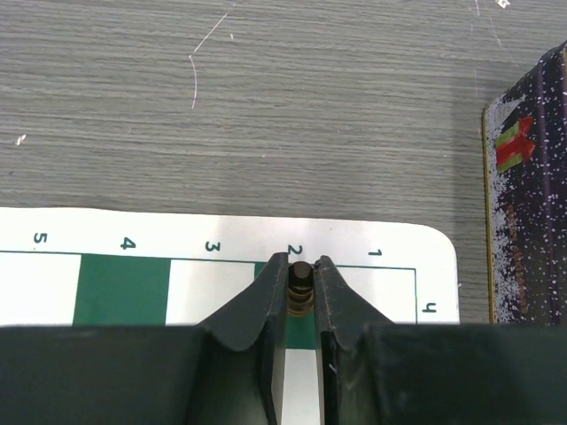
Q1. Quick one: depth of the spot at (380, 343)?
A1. Maybe 1.4 in.

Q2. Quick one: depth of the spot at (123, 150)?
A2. Maybe 7.3 in.

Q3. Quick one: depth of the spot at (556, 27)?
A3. Maybe 8.2 in.

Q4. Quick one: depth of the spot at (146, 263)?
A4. Maybe 6.8 in.

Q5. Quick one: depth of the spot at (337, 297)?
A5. Maybe 3.8 in.

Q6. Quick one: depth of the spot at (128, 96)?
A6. Maybe 7.5 in.

